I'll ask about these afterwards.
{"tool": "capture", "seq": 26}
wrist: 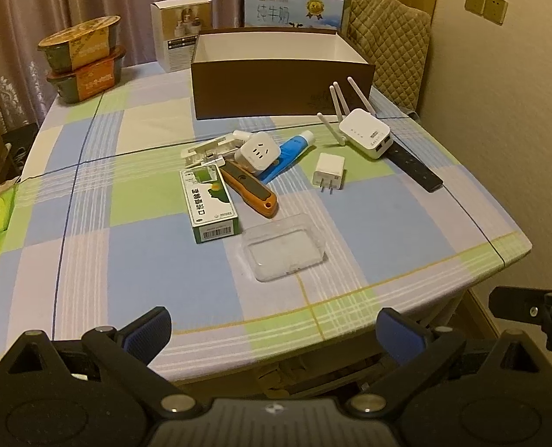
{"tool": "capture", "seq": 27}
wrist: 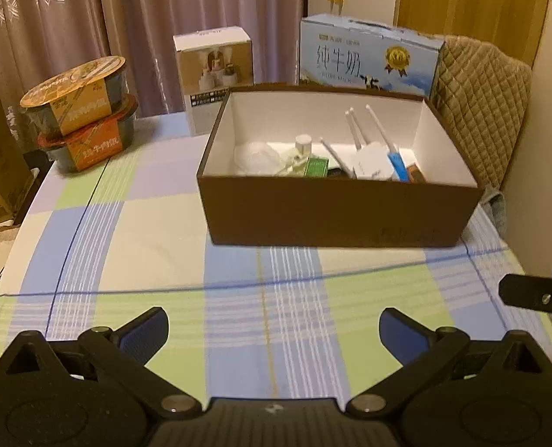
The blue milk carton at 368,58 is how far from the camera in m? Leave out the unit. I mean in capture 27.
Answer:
0.527
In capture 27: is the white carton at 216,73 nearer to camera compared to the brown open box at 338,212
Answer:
nope
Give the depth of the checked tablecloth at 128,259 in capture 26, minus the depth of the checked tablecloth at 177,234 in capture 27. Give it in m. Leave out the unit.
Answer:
-0.076
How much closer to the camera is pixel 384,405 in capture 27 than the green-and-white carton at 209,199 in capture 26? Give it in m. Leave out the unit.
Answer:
0.358
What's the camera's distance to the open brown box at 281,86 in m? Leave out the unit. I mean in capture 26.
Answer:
0.580
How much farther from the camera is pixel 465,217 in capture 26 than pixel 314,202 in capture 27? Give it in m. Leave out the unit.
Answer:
0.070
